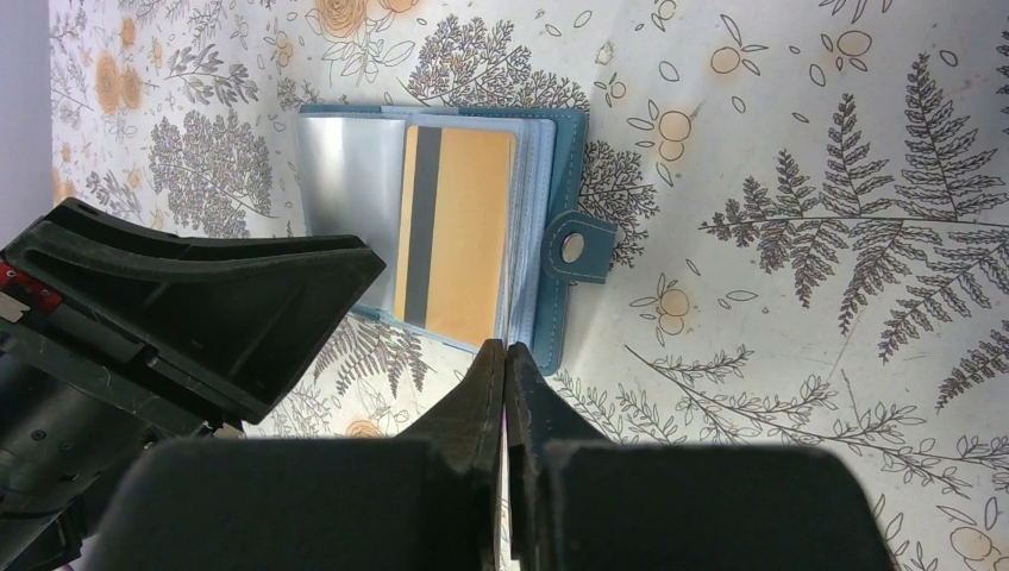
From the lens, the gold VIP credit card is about 20.2 centimetres away.
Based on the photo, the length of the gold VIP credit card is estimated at 8.4 centimetres.
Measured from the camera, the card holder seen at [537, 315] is 20.2 centimetres away.
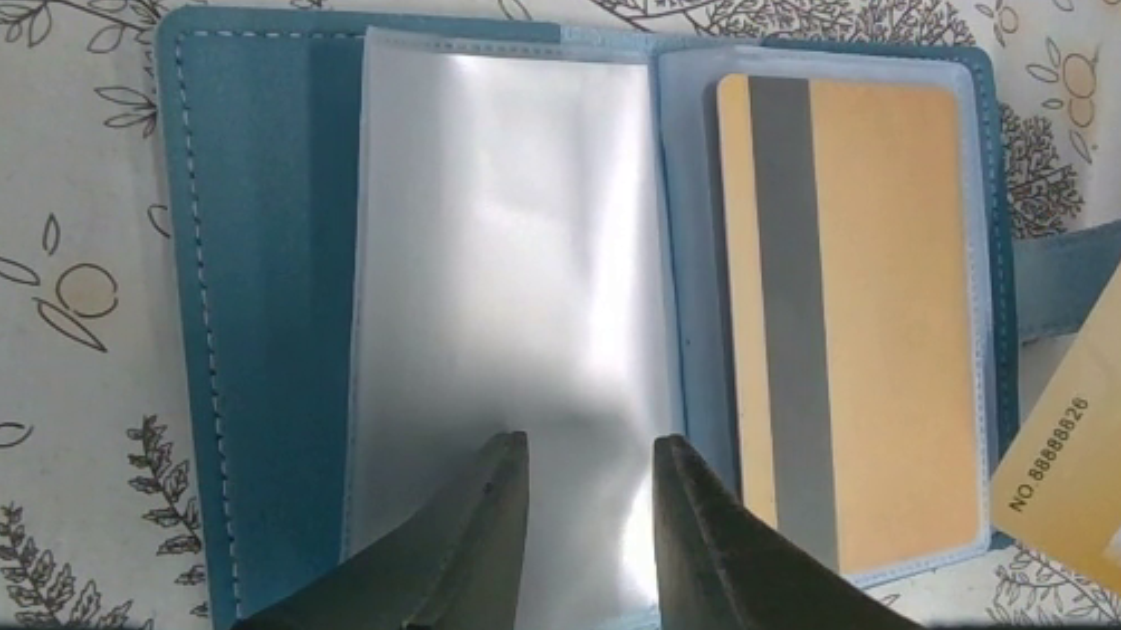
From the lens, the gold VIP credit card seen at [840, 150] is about 16.5 centimetres away.
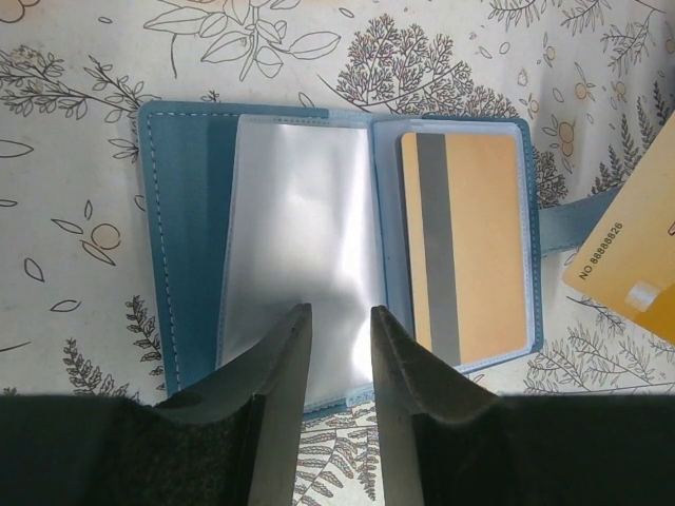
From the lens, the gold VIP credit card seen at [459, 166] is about 16.5 centimetres away.
